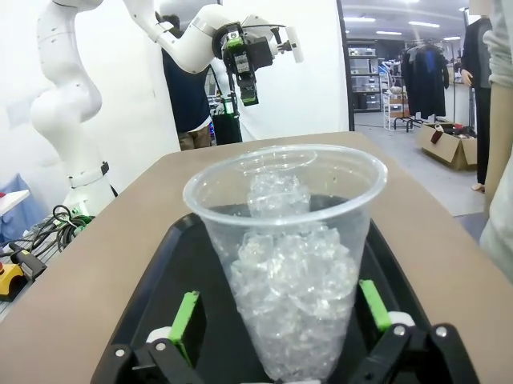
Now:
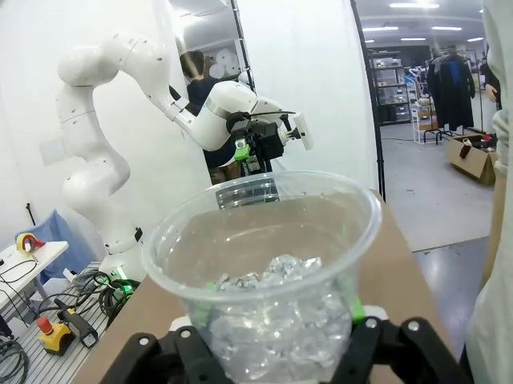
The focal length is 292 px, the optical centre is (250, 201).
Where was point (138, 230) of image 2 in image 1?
[104, 163]
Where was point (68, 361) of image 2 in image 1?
[14, 303]
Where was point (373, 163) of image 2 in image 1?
hidden
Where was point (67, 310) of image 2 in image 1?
[22, 251]
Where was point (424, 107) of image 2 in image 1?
[396, 95]
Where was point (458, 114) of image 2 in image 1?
[431, 103]
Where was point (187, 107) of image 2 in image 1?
[170, 30]
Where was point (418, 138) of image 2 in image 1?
[388, 125]
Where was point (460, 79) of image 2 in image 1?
[435, 69]
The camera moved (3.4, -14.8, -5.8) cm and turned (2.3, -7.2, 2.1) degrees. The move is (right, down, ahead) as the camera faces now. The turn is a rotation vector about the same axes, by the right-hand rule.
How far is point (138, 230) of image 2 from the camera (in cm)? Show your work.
Same point in image 1: (104, 163)
Lens distortion: too large to triangulate
Estimated depth ≈ 84.5 cm
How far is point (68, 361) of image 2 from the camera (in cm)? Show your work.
Same point in image 1: (14, 303)
Lens distortion: too large to triangulate
Estimated depth ≈ 55.7 cm
